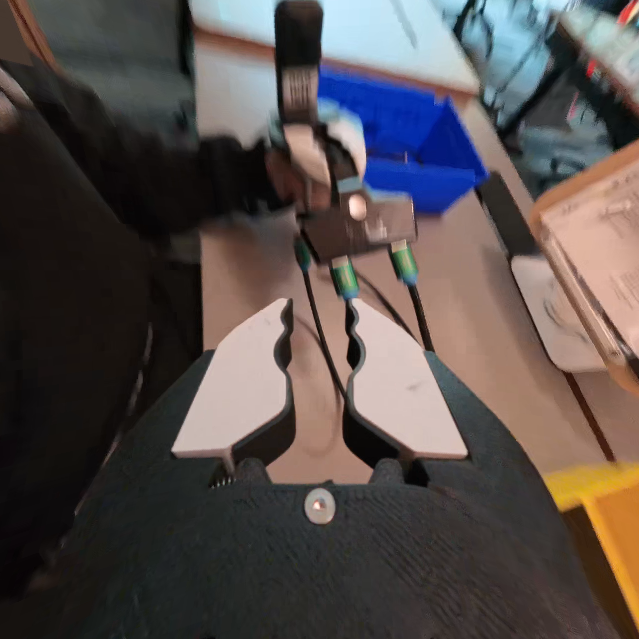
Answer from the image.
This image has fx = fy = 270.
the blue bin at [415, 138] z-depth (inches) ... 23.0
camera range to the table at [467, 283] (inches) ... 19.7
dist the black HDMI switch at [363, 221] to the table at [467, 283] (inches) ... 14.9
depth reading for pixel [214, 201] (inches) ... 14.5
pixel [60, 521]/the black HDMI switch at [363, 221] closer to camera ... black HDMI switch at [363, 221]
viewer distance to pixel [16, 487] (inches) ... 8.4
